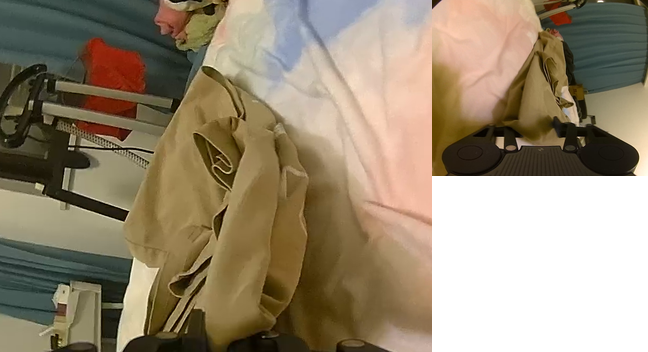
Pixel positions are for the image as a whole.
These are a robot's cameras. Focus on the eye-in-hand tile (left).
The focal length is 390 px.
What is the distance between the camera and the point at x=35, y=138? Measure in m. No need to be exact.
1.75 metres.

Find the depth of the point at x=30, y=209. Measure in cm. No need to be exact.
180 centimetres.

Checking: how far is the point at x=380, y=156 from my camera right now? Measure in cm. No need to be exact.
21 centimetres.

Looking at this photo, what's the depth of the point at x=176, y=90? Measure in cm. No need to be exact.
147 centimetres.

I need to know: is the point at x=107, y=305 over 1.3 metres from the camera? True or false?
True.

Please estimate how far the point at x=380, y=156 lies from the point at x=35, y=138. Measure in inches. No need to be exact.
72 inches.

